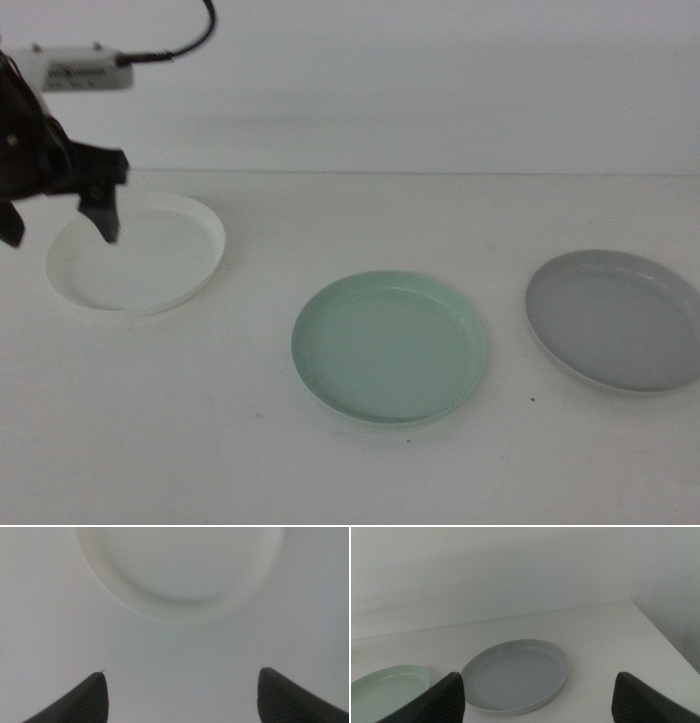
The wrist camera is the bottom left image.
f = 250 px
> gripper pushed 30 cm where it points... still short of the white bowl @ (180, 567)?
A: No
B: Yes
A: No
> wrist view, how much up or down to line the jaws with the white bowl @ (180, 567)?
A: 3.8 cm up
B: 3.8 cm down
A: 3.8 cm up
